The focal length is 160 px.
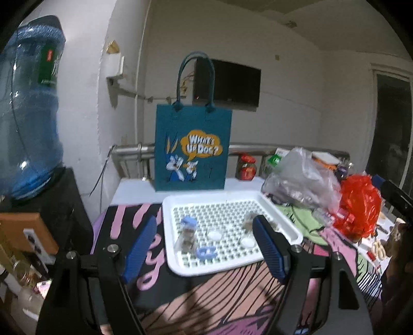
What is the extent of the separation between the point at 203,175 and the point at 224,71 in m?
1.371

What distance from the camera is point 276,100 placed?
5.668 feet

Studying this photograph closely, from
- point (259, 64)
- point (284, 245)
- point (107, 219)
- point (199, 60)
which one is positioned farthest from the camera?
point (259, 64)

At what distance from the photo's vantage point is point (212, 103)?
480 mm

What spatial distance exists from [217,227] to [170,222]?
0.116 metres

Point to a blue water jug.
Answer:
(27, 108)

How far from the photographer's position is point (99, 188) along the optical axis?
0.452m

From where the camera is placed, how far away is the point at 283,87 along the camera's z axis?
167.6 centimetres

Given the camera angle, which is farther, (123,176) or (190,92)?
(190,92)

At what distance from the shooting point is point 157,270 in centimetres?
26.1

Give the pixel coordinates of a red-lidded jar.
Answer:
[246, 167]

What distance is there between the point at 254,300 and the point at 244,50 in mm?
2083

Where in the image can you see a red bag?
[358, 206]

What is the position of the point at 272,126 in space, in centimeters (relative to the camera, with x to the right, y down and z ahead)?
(88.0, -62.3, 186.5)

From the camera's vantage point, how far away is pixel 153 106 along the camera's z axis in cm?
145.0

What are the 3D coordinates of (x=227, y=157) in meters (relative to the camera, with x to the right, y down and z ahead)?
(0.081, -0.060, 0.567)

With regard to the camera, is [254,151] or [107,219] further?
[254,151]

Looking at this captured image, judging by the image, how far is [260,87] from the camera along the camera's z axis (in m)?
1.616

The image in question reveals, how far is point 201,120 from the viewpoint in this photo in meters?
0.507

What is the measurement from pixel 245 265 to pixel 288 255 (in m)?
0.272

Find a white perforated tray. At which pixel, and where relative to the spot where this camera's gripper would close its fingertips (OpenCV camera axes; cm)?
(283,222), offset (21.7, 9.6, 25.2)
